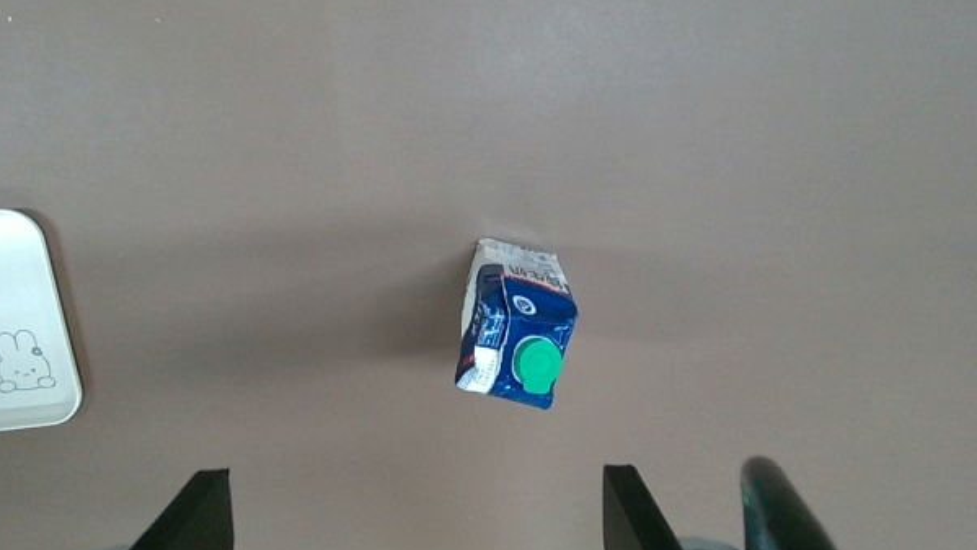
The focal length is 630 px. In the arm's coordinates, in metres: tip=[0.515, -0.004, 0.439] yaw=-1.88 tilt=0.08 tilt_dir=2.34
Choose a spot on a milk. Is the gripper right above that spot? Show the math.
Milk: pixel (516, 327)
Going straight down, the gripper lands at: (459, 225)
Error right in the image: about 0.042 m
Error up in the image: about -0.039 m
Image right, in the arm's axes = (cos(yaw), sin(yaw)) = (cos(-1.88), sin(-1.88)) = (-0.304, -0.953)
Image up, in the arm's axes = (-sin(yaw), cos(yaw)) = (0.953, -0.304)
Move = error right * image right + error up * image up = 0.042 * (-0.304, -0.953) + (-0.039) * (0.953, -0.304) = (-0.050, -0.028) m
Goal = tip + move = (0.515, -0.004) + (-0.050, -0.028) = (0.465, -0.032) m
Length of the move = sqrt((-0.050)^2 + (-0.028)^2) = 0.057 m
Lined up (within 0.02 m)? 0.057 >= 0.02, so no
